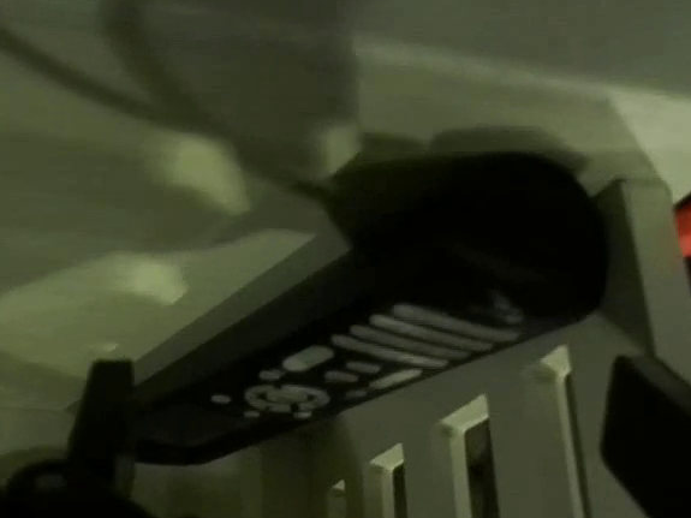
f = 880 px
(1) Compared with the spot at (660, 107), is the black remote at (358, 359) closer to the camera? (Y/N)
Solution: N
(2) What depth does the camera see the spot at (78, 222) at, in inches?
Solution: 8.5 in
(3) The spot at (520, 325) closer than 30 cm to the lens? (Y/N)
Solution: Y
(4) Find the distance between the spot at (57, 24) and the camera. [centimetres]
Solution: 15.2 cm
